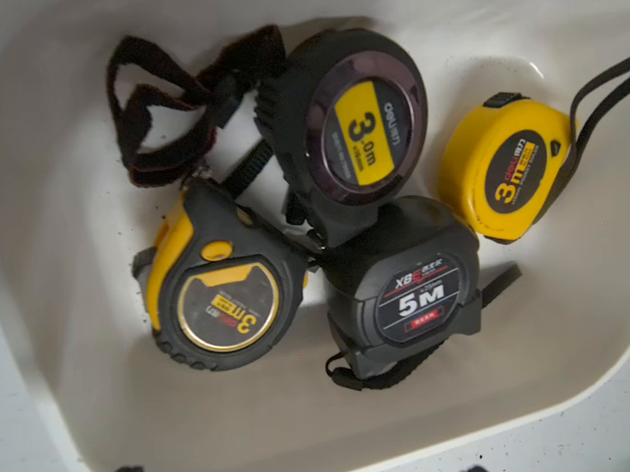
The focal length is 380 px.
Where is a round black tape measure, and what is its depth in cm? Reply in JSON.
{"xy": [220, 274], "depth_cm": 14.2}
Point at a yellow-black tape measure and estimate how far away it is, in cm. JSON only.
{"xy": [515, 149], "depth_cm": 16.1}
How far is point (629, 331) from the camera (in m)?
0.17
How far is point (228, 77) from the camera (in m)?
0.14
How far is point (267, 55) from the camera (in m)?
0.13
